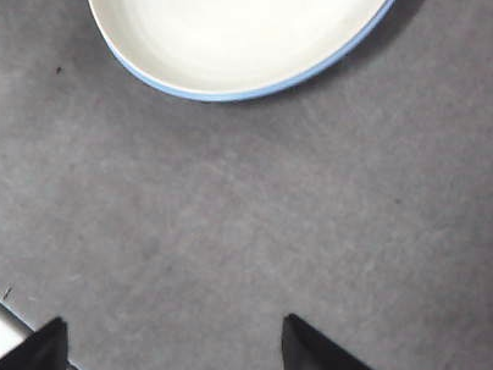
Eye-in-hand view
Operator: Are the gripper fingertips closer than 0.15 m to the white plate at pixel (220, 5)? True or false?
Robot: False
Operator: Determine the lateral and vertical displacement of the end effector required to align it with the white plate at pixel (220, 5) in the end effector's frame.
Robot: Right by 0.030 m, up by 0.062 m
